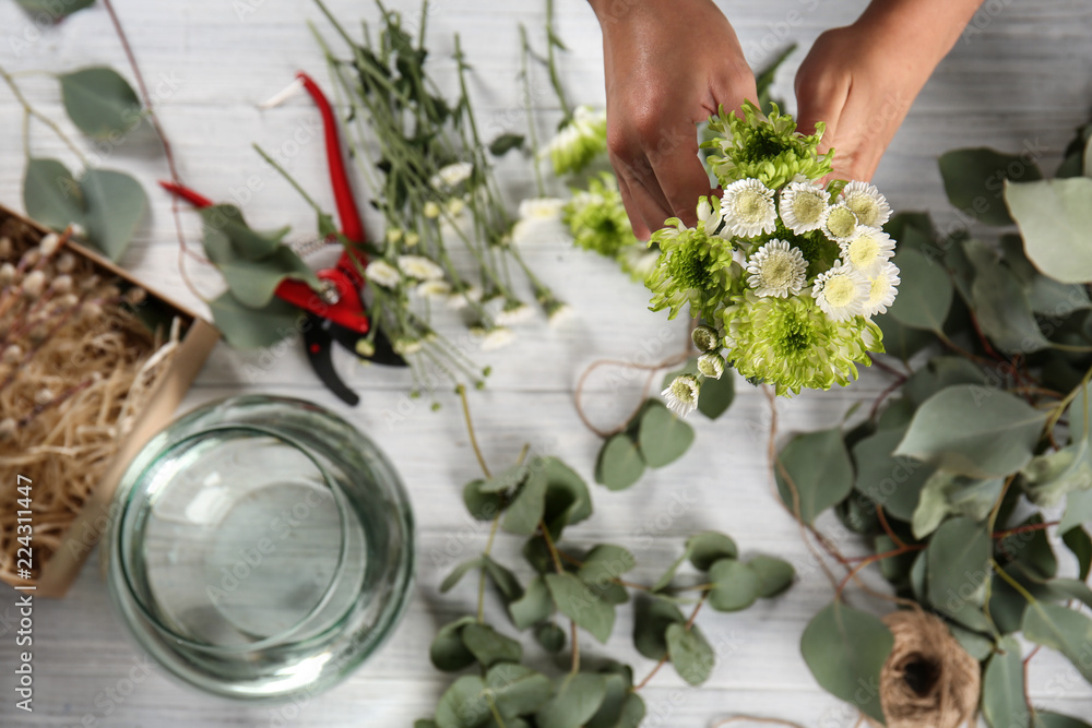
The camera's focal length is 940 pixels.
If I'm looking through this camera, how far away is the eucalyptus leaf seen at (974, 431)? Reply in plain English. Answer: The distance from the camera to the eucalyptus leaf seen at (974, 431) is 0.525 m.
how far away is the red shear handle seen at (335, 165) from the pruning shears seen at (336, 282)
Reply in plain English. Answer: Taking depth into account, the pruning shears seen at (336, 282) and the red shear handle seen at (335, 165) are 0.077 m apart.
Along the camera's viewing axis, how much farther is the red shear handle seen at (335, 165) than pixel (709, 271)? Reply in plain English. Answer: Relative to the camera, the red shear handle seen at (335, 165) is deeper than pixel (709, 271) by 0.267 m.
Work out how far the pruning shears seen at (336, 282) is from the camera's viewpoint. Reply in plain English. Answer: The pruning shears seen at (336, 282) appear at a camera distance of 0.588 m.
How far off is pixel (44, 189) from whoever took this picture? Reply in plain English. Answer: Measured from the camera, pixel (44, 189) is 0.597 m away.
